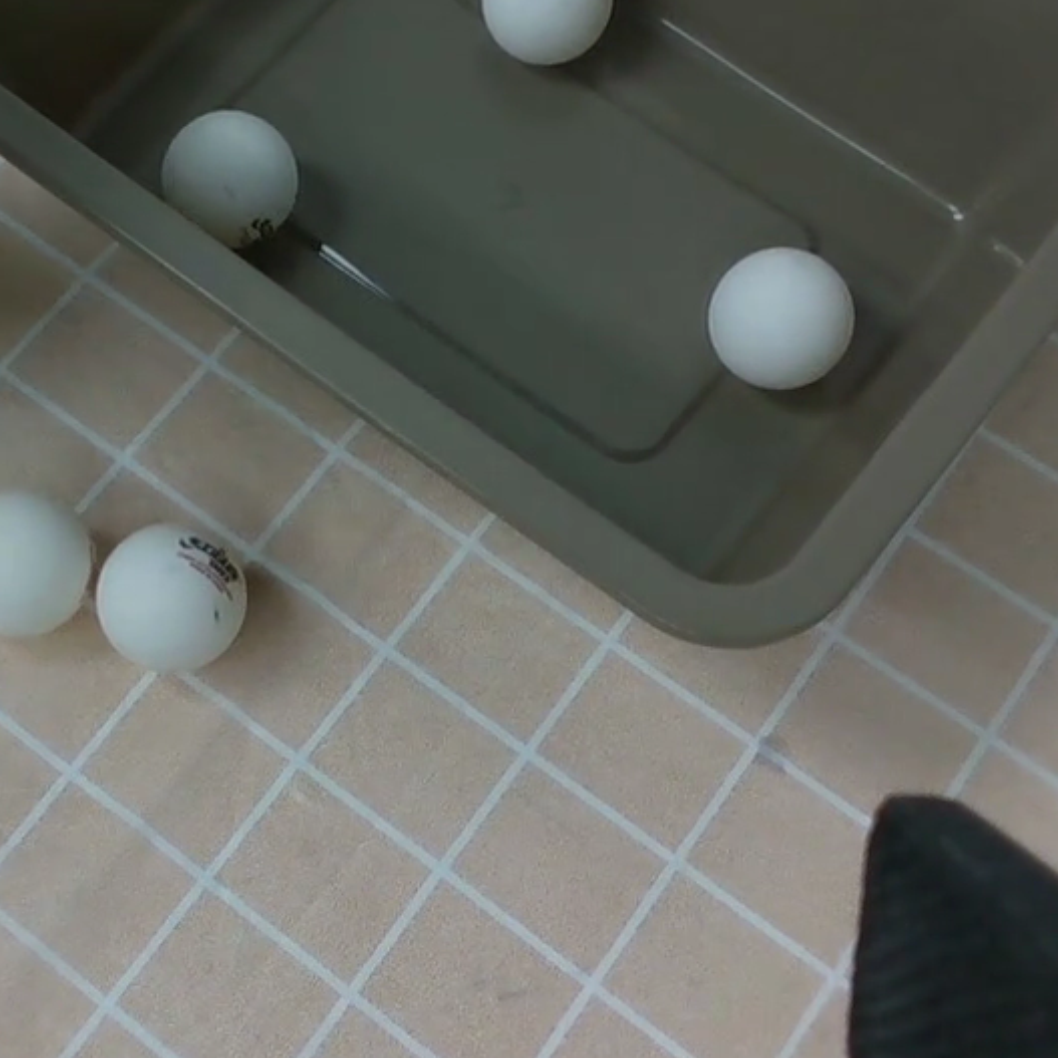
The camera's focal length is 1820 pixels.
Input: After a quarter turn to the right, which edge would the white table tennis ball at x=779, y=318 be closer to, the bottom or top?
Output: Bottom.
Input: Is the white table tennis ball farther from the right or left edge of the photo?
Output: Left.
